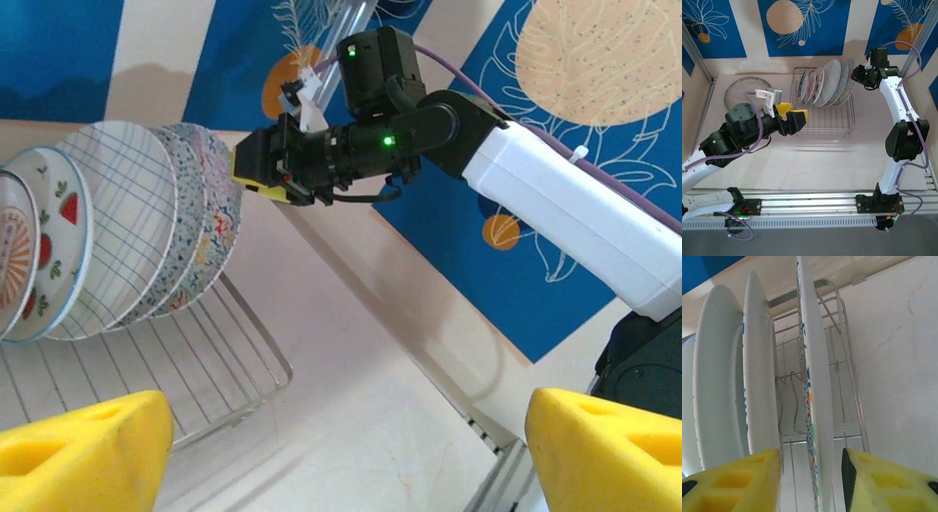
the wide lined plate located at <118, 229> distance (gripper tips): 17.3 inches
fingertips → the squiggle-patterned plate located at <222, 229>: 15.8 inches
